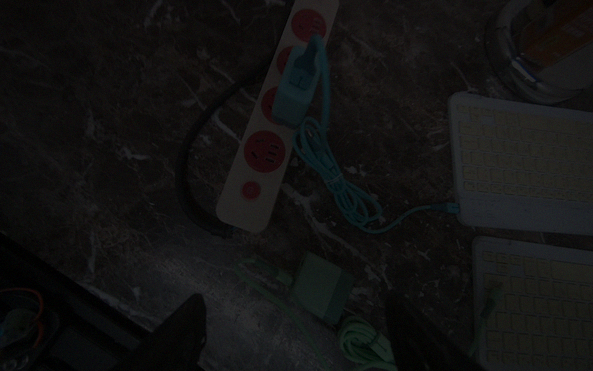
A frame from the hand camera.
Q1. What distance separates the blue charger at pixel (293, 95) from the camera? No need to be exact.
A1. 0.15 meters.

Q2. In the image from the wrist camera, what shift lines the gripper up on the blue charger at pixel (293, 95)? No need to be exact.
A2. 0.00 meters left; 0.07 meters up.

